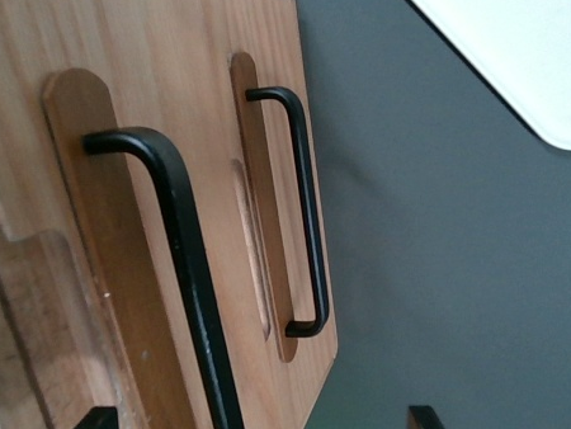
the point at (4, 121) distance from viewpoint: 14.2 centimeters
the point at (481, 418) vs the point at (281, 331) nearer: The point at (281, 331)
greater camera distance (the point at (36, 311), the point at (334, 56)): The point at (334, 56)
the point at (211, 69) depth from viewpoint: 26.2 centimeters
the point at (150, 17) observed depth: 21.3 centimeters
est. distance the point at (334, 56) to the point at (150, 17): 22.1 centimeters
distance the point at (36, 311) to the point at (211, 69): 16.0 centimeters
